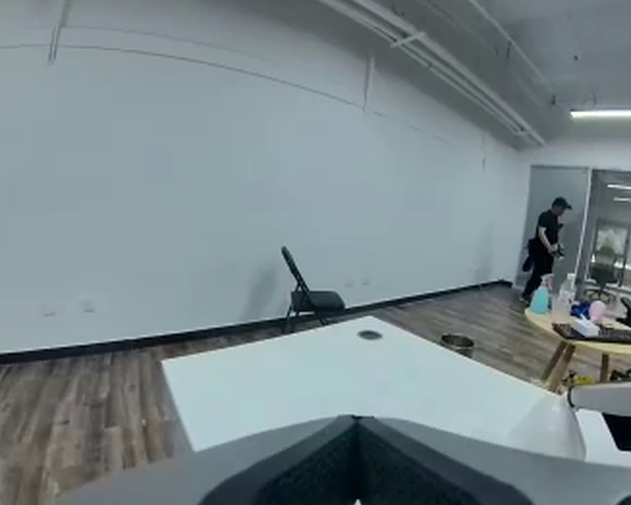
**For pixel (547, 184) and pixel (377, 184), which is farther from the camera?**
pixel (547, 184)

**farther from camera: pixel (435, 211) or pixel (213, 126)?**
pixel (435, 211)

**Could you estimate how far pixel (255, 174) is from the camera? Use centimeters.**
244 cm

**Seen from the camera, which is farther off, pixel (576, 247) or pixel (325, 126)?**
pixel (576, 247)

